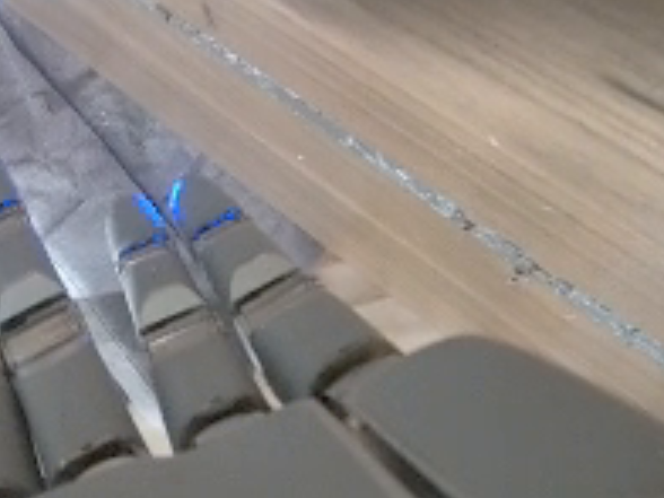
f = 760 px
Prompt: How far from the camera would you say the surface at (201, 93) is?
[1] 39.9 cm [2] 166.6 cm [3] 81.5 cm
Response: [1]

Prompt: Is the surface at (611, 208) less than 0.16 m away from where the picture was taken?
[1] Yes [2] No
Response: [2]

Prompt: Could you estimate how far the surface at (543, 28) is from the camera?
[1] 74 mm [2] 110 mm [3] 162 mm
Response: [3]

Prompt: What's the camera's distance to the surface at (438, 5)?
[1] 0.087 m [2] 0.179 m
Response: [2]

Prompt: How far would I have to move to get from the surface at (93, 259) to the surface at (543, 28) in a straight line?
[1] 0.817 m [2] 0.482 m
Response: [2]

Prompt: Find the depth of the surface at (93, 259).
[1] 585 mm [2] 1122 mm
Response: [1]

